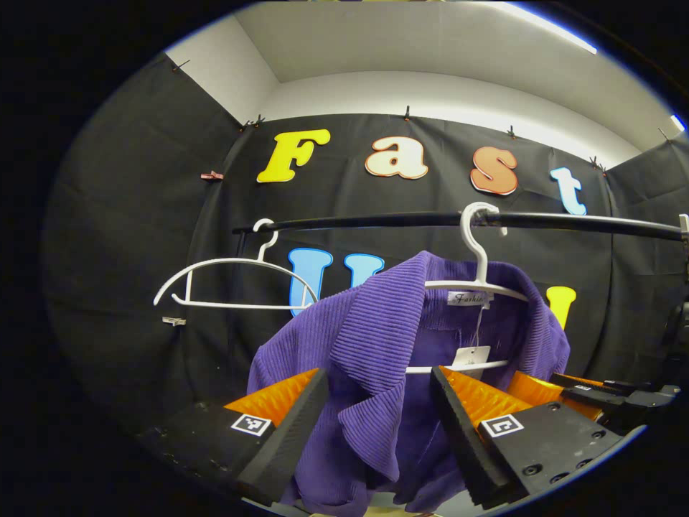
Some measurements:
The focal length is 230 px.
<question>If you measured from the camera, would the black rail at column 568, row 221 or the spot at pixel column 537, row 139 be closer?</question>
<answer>the black rail at column 568, row 221</answer>
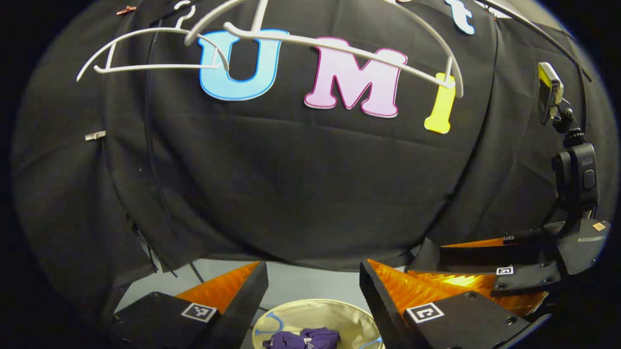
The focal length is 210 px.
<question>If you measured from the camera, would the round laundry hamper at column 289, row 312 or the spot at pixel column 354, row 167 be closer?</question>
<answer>the round laundry hamper at column 289, row 312</answer>
